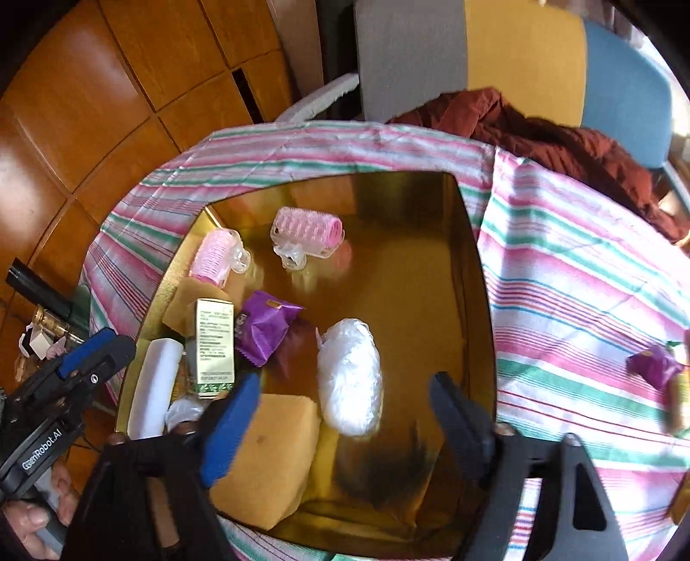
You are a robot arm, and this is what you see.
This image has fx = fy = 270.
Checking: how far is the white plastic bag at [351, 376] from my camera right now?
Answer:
5.9 inches
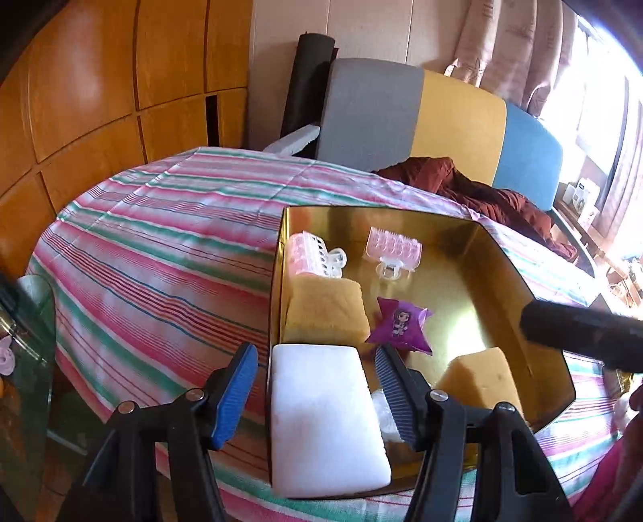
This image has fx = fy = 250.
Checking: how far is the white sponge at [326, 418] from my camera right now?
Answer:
4.5 inches
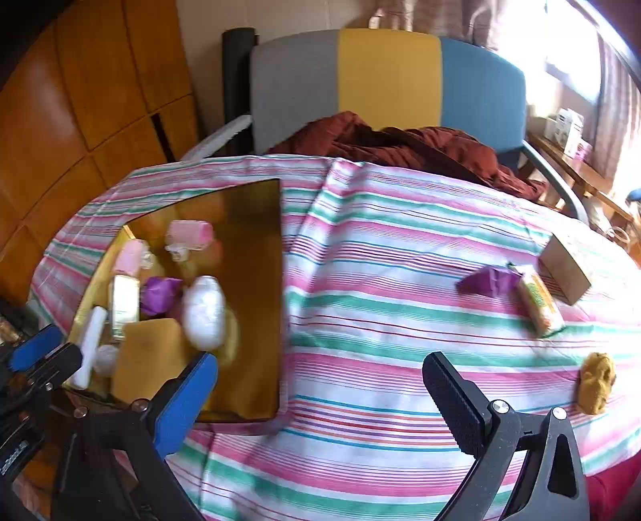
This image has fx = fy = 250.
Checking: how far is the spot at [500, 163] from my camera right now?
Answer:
27.6 inches
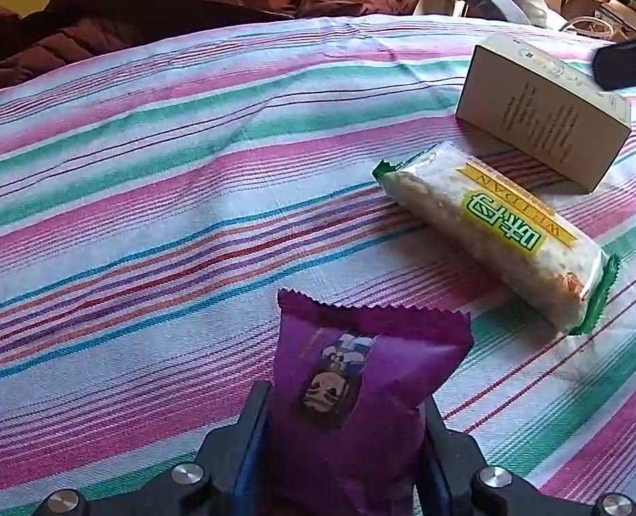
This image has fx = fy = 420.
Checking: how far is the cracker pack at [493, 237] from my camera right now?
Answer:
5.9 inches
